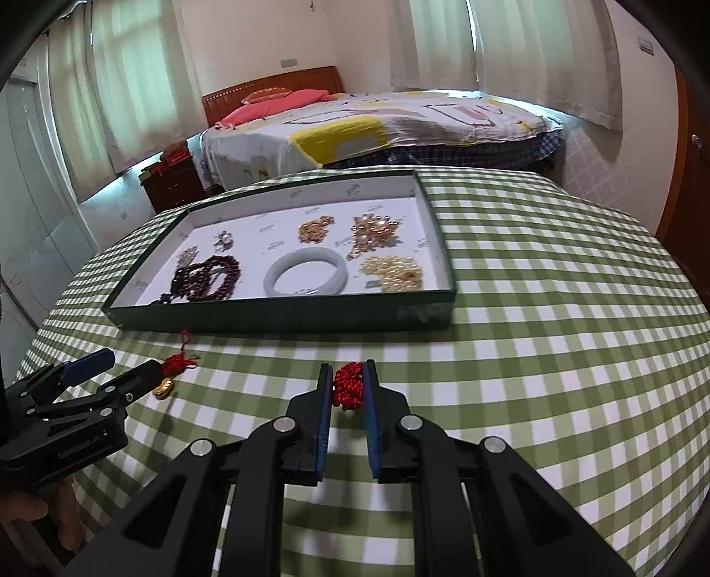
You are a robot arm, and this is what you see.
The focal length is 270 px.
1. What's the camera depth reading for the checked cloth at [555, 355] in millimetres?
About 136 millimeters
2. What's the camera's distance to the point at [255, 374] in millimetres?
About 167 millimeters
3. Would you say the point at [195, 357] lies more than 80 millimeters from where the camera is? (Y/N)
Y
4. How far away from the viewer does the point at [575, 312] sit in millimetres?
About 153 millimeters
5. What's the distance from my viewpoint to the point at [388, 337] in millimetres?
About 171 millimeters
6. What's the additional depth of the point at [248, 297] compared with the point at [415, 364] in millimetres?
About 66 millimeters
